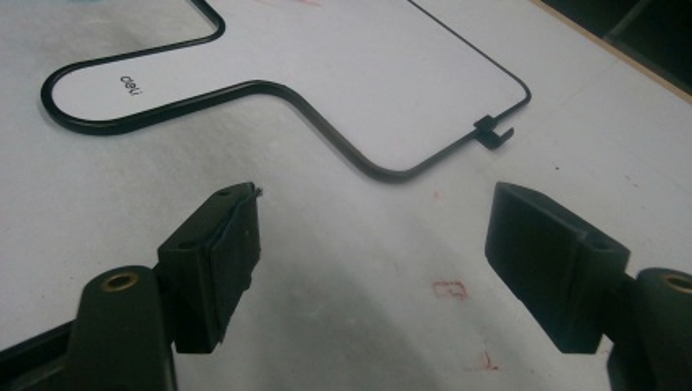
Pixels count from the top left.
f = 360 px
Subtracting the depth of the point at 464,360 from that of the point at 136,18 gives 2.4 inches.
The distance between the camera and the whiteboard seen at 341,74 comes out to 7.7 inches.
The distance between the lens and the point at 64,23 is 6.5 inches.
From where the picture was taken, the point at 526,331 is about 5.3 inches away.
